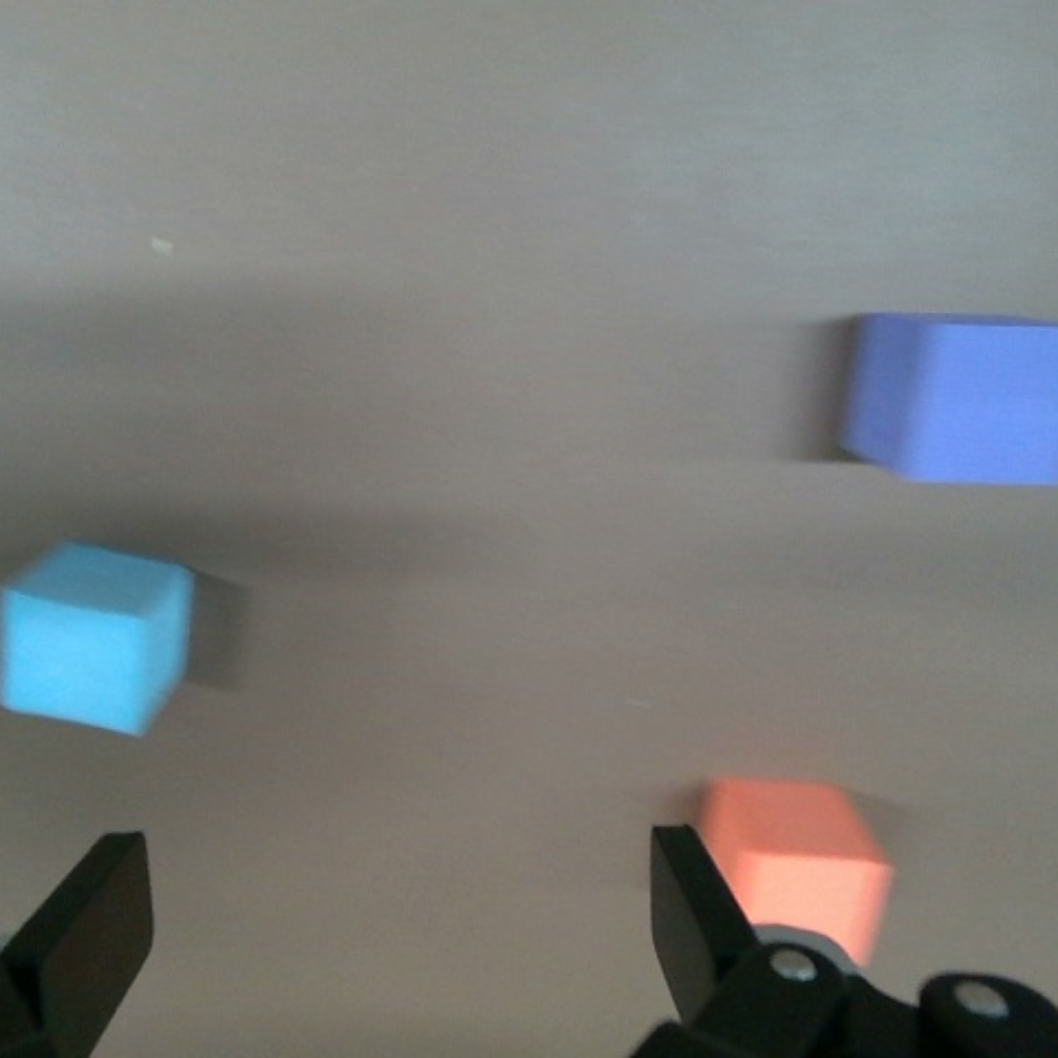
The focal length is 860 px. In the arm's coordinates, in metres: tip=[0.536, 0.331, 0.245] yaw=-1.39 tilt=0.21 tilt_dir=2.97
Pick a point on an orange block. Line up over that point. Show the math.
Orange block: pixel (801, 865)
Going straight down, the gripper lands at: (466, 496)
Gap right in the picture ≈ 0.155 m
Gap up in the picture ≈ -0.163 m
Picture right, in the arm's axes = (cos(yaw), sin(yaw)) = (cos(-1.39), sin(-1.39)) = (0.180, -0.984)
Picture up, in the arm's axes = (-sin(yaw), cos(yaw)) = (0.984, 0.180)
Move = gap right * picture right + gap up * picture up = 0.155 * (0.180, -0.984) + (-0.163) * (0.984, 0.180) = (-0.132, -0.182) m
Target = tip + move = (0.536, 0.331) + (-0.132, -0.182) = (0.404, 0.149) m
Length of the move = sqrt((-0.132)^2 + (-0.182)^2) = 0.225 m
Lined up to begin with (within 0.02 m)? 0.225 >= 0.02, so no
